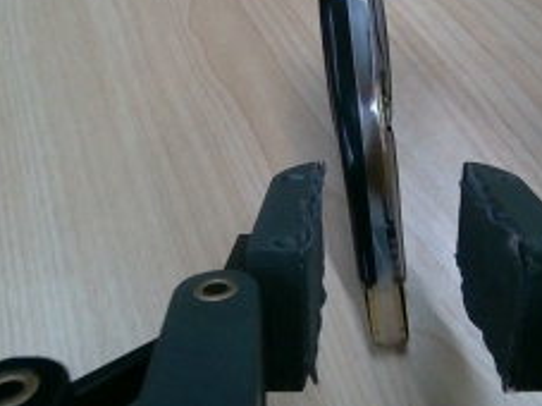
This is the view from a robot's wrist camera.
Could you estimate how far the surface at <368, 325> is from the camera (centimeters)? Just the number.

12.9

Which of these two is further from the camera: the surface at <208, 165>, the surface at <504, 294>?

surface at <208, 165>

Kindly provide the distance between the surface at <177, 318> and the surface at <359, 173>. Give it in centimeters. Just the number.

4.6

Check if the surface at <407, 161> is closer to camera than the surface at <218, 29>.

Yes.

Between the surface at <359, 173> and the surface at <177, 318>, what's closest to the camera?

surface at <177, 318>

